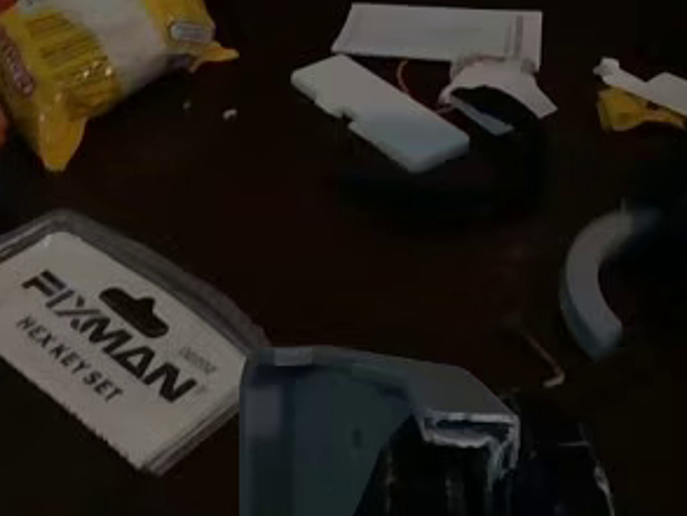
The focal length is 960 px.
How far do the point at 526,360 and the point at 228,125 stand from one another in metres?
0.166

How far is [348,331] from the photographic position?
0.278 m

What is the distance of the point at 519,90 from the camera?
0.384m

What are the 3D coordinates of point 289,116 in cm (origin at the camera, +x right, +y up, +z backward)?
(-2.0, 5.6, -37.8)

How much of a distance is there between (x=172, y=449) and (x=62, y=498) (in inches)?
1.16

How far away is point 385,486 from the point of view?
8.6 centimetres

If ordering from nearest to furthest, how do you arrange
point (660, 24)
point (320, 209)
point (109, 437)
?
point (109, 437), point (320, 209), point (660, 24)

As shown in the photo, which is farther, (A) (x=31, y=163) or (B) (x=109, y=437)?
(A) (x=31, y=163)

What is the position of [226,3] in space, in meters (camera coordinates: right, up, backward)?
(-0.055, 0.121, -0.462)

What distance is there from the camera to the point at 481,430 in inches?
3.76

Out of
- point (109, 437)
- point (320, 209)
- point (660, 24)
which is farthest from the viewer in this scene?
point (660, 24)

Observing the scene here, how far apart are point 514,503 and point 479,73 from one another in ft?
1.046

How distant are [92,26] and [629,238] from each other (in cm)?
21.5

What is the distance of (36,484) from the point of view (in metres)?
0.240

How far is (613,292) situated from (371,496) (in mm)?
215

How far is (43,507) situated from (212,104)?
0.198 meters

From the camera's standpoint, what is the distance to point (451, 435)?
0.094 m

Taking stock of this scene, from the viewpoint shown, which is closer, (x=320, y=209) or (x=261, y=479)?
(x=261, y=479)

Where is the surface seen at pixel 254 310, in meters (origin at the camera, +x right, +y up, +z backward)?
(-0.026, -0.016, -0.288)

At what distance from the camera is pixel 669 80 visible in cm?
38.5

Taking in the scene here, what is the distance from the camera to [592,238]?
0.968 ft

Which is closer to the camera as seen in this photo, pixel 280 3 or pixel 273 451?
pixel 273 451

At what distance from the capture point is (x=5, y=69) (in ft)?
1.196
